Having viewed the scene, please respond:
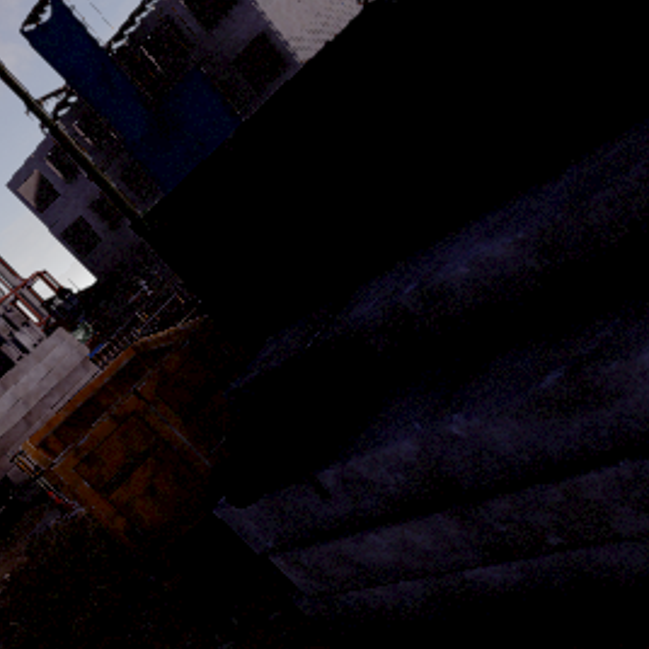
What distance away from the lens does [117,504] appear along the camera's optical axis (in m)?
6.34

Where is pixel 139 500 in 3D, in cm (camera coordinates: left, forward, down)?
(150, 640, 148)

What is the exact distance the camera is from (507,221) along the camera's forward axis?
11.3 feet

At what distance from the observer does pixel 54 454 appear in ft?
31.2

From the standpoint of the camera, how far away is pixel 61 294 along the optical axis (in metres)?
58.9

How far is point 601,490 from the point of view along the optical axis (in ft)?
9.47

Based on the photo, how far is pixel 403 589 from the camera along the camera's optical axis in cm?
393

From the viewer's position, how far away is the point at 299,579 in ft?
14.1

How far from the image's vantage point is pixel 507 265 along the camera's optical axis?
3.29 meters

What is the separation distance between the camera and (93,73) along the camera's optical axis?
46.7m

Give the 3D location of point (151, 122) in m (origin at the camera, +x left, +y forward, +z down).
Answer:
(9.76, 46.96, -11.34)
